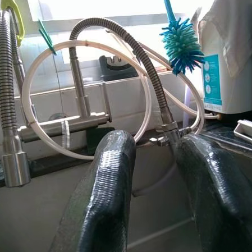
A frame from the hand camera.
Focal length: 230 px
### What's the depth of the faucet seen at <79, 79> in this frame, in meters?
about 0.415 m

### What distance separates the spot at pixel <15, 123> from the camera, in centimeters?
about 24.3 cm

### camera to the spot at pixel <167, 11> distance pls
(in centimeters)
about 37.9 cm

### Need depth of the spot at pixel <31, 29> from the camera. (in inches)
about 16.6 in

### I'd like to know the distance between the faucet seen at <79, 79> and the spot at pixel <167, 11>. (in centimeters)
about 19.4 cm

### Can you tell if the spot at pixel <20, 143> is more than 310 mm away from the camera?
no

